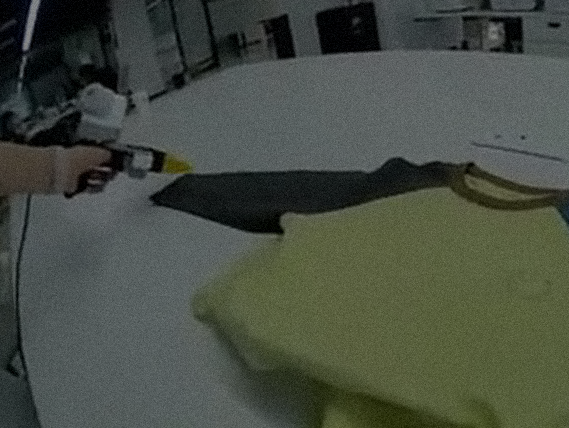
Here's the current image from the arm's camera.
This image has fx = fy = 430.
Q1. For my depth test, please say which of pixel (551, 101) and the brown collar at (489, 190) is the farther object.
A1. pixel (551, 101)

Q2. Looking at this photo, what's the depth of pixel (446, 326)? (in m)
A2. approx. 0.257 meters

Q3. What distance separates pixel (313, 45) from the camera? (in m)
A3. approx. 3.142 meters

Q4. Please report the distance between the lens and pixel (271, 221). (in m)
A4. approx. 0.461 meters

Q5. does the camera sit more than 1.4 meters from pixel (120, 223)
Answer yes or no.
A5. no

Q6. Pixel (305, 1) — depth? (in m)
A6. approx. 3.020 meters

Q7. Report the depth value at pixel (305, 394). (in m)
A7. approx. 0.253 meters

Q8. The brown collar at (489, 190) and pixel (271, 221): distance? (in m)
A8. approx. 0.229 meters

